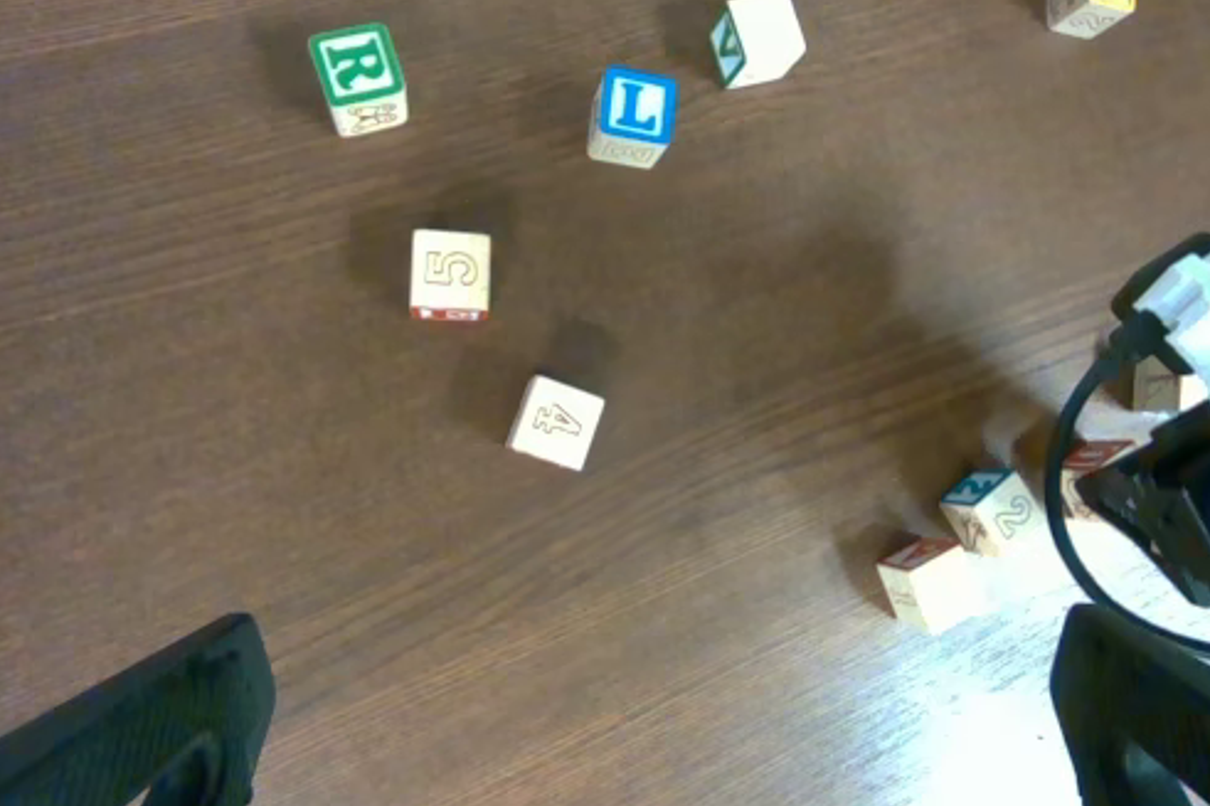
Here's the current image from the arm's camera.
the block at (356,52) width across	1.2 inches.
